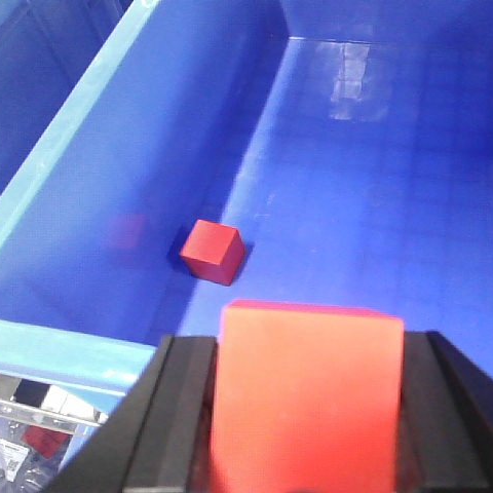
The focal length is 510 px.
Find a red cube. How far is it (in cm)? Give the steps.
Position in the image: (214, 251)
Endpoints: (187, 239), (239, 263)
Size in the image = sqrt((239 - 187)^2 + (263 - 239)^2) = 57 px
Physical size: about 4.7 cm
Distance from the camera = focal length * physical size / size in the image = 510 * 4.7 / 57 = 42.1 cm
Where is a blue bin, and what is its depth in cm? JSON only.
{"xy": [411, 159], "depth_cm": 48.1}
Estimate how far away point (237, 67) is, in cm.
51.4
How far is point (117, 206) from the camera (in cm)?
34.0
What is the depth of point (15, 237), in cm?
25.9
